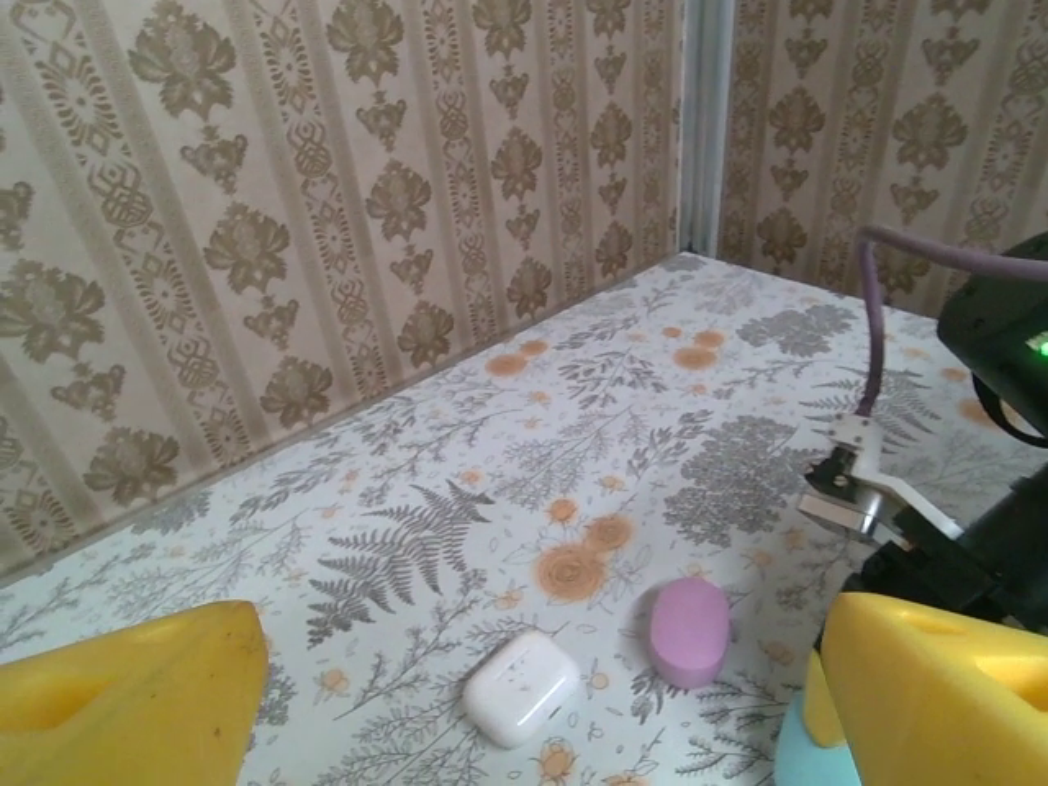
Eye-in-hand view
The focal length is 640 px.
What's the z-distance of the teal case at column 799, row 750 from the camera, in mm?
275
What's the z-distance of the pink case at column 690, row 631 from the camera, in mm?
337
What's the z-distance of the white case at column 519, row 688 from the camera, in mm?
322
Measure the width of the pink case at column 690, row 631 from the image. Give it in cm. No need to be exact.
4
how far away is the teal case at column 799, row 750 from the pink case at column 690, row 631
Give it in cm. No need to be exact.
8
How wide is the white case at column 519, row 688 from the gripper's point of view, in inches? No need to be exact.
2
